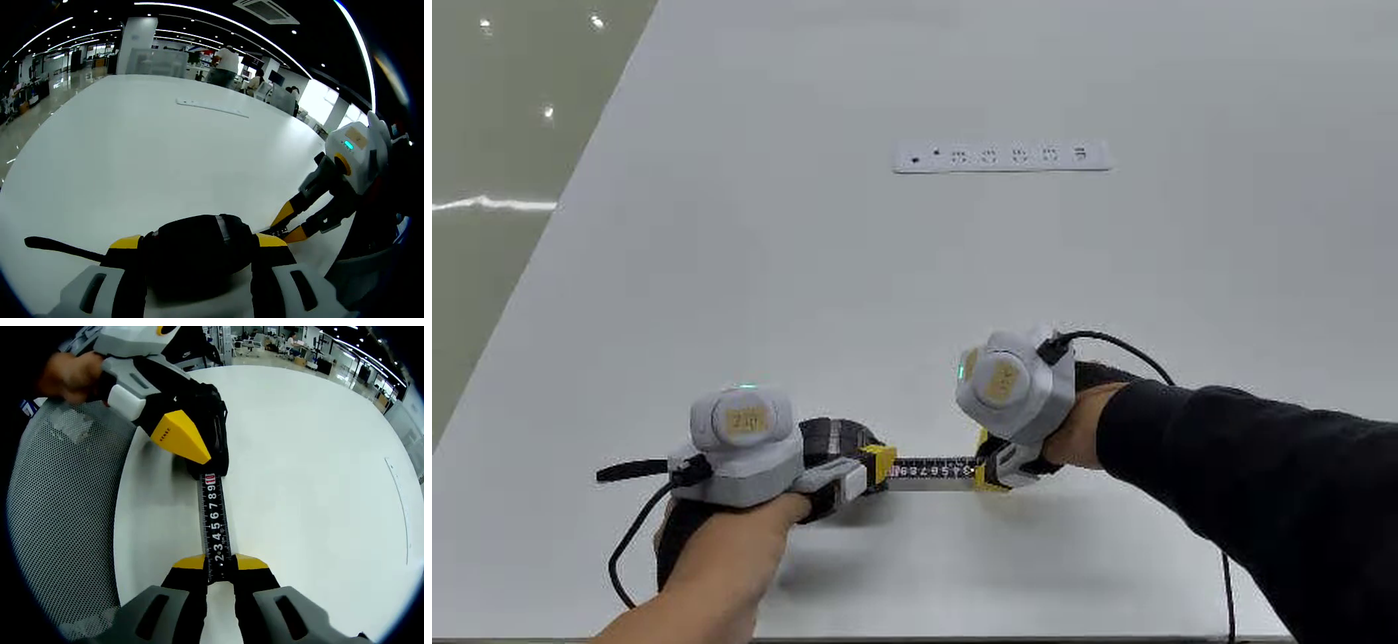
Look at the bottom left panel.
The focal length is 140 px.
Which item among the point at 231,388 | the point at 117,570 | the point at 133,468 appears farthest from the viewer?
the point at 231,388

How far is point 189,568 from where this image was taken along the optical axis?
0.08m

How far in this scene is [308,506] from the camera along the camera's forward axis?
0.14m

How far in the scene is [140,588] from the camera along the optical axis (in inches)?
4.45

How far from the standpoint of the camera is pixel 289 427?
7.52 inches

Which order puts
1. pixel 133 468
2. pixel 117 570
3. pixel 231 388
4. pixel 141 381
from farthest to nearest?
pixel 231 388 → pixel 133 468 → pixel 117 570 → pixel 141 381

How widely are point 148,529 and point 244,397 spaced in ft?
0.92

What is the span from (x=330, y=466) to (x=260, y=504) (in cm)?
13.2

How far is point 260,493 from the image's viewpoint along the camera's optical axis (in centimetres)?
15.0

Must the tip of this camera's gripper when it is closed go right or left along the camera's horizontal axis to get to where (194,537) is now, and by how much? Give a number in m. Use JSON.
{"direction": "left", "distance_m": 0.028}

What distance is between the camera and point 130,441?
0.22m

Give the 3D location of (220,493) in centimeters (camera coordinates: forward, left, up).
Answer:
(13.8, -0.3, -0.4)

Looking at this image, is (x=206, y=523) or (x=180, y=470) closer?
(x=206, y=523)

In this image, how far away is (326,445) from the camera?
6.79 inches

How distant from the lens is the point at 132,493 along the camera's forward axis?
16.4 centimetres

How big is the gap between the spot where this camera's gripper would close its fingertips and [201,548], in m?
0.02

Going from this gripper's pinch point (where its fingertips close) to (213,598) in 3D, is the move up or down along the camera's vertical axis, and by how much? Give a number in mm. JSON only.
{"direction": "down", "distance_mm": 45}

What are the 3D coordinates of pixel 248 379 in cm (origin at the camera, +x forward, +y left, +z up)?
(28.0, -8.2, 29.0)

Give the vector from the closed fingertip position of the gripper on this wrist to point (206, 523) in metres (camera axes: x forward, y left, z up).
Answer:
(0.002, 0.014, 0.030)

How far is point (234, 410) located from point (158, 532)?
22.1cm

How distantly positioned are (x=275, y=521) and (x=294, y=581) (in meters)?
0.07

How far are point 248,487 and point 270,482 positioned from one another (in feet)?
0.09

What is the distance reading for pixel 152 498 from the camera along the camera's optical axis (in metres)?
0.16

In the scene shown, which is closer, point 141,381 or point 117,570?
point 141,381

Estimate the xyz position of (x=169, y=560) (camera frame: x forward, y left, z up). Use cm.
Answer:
(12.7, 5.0, -7.4)

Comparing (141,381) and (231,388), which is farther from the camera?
(231,388)

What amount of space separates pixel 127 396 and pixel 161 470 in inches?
4.47
